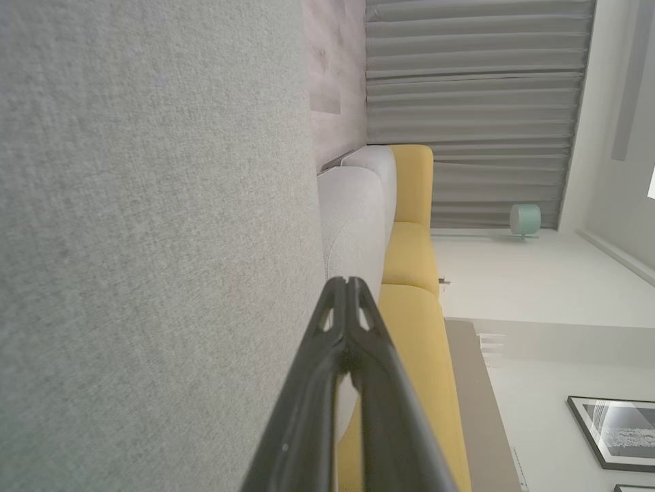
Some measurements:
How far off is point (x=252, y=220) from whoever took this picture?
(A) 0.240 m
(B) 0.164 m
A
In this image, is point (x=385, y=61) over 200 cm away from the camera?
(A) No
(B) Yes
B
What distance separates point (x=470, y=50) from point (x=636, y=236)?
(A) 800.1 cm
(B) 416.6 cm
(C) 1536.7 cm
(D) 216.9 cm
D
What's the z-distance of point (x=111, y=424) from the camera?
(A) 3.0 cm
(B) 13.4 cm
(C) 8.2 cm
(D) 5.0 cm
B
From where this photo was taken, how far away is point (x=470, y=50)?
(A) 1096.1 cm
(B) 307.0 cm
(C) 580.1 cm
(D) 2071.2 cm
B
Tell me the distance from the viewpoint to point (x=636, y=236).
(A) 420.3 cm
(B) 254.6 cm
B
